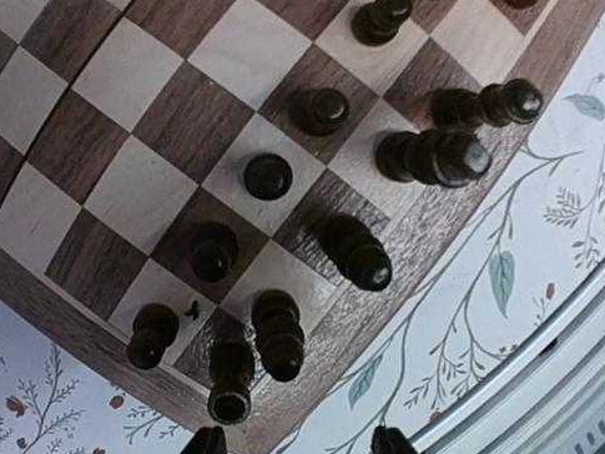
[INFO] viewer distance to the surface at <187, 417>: 6.0 inches
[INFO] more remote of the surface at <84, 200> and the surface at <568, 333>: The surface at <568, 333>
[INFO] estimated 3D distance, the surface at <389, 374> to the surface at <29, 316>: 6.2 inches
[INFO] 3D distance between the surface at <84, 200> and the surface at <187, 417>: 3.6 inches
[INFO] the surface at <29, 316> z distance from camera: 5.4 inches
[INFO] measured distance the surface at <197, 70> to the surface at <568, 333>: 8.6 inches
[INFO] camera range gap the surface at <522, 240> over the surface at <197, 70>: 2.0 inches
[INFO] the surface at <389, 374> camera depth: 7.3 inches
